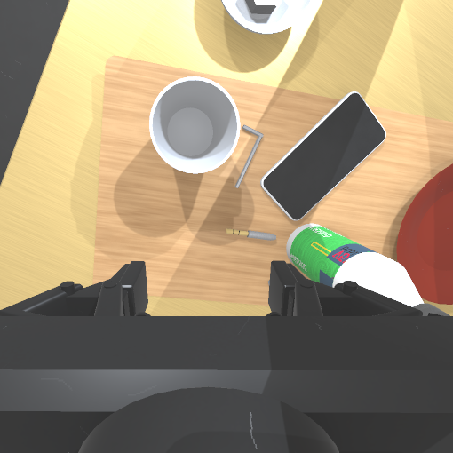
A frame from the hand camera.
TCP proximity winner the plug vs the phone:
the plug
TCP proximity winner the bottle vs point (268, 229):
the bottle
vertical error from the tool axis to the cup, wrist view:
up by 7.2 centimetres
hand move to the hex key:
right by 5.4 centimetres, then up by 3.9 centimetres, then forward by 26.3 centimetres
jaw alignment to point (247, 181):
right by 5.0 centimetres, then up by 0.5 centimetres
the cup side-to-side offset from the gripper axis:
left by 1.5 centimetres
